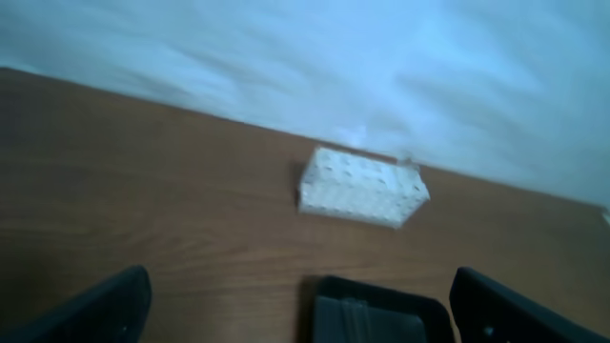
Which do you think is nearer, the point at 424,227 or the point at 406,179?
the point at 406,179

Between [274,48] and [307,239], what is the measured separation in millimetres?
303

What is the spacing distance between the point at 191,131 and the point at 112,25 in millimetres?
191

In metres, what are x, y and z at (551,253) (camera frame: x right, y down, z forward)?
(0.511, 0.165, 0.618)

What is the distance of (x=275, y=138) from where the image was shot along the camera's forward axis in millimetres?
591

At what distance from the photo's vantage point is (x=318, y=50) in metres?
0.494

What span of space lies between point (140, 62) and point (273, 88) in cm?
22.0

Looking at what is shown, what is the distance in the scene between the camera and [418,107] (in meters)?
0.575

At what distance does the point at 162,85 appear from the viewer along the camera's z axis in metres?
0.531

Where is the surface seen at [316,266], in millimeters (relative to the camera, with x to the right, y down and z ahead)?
(26, 131, 432)

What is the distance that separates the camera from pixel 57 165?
0.409 metres

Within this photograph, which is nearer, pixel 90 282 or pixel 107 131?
pixel 90 282

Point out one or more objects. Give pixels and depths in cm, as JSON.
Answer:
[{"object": "white sheet", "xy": [285, 48], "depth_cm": 49.0}, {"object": "white rack", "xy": [362, 187], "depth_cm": 44.9}, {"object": "black tray", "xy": [376, 310], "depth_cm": 40.8}, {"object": "brown table", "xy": [143, 210], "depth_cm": 40.6}]

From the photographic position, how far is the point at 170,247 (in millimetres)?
383

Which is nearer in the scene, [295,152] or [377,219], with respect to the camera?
[377,219]

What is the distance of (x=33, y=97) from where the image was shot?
0.473 meters

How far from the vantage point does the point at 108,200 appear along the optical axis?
398mm

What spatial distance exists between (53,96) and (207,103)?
236mm
